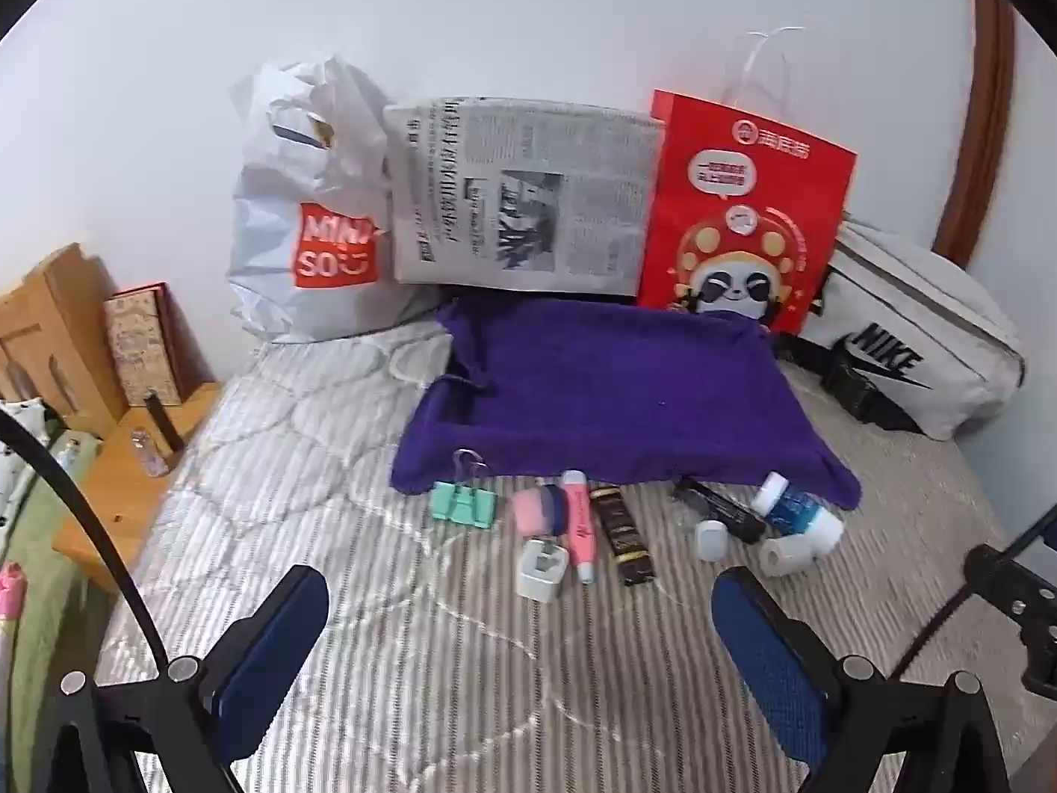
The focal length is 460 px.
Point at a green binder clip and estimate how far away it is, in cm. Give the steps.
Position in the image: (464, 504)
Opposite edges: (459, 524), (472, 451)
Size in pixels = sqrt((472 - 459)**2 + (524 - 451)**2) = 74 px
True size ~ 5.4 cm
Distance from the camera = focal length * true size / size in pixels = 460 * 5.4 / 74 = 33.6 cm
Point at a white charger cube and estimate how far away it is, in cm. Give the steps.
Position in the image: (544, 570)
Opposite edges: (516, 562), (564, 576)
Size in pixels = sqrt((564 - 516)**2 + (576 - 562)**2) = 50 px
True size ~ 3.0 cm
Distance from the camera = focal length * true size / size in pixels = 460 * 3.0 / 50 = 27.6 cm
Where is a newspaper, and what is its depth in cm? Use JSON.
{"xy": [522, 196], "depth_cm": 40.5}
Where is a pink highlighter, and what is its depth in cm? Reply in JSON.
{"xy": [578, 529], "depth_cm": 30.3}
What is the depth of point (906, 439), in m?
0.408
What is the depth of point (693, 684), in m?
0.235
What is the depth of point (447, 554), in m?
0.298
